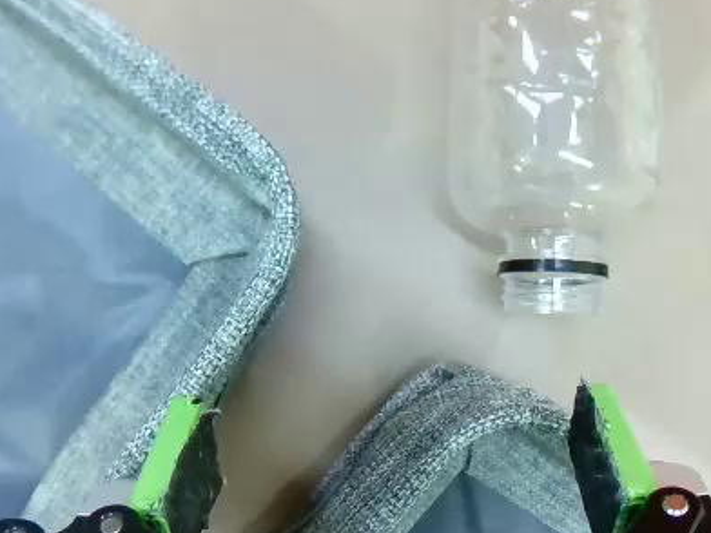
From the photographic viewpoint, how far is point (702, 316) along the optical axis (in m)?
0.286

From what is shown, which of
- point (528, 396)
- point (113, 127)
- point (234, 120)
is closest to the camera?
point (234, 120)

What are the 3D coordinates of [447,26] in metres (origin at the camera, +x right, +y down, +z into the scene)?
(0.041, -0.108, 0.283)

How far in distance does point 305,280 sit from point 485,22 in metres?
0.137

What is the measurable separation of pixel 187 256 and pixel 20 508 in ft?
0.416

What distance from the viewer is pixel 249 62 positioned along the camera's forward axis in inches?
10.63

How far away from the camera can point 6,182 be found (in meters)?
0.246

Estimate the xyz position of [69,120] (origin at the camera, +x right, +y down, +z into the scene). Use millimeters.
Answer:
(-114, -57, 242)

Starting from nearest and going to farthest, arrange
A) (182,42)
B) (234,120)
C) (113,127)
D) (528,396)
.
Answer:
(234,120) < (528,396) < (113,127) < (182,42)

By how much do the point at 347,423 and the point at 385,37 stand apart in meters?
0.166

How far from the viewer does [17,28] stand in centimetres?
23.0

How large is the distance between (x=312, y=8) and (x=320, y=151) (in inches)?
2.62

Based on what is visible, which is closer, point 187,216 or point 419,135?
point 187,216

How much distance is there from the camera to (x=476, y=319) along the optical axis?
273 millimetres

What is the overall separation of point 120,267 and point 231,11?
0.395ft

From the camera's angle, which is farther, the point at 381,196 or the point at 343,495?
the point at 381,196

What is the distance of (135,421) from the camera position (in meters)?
0.232

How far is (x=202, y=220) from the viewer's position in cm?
24.3

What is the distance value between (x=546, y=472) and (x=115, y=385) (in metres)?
0.174

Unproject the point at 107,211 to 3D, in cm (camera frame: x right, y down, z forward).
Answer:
(-9.8, -2.1, 24.9)

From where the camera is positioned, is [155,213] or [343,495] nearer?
[343,495]

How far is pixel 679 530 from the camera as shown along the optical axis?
0.300ft

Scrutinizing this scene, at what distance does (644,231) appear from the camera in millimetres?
286
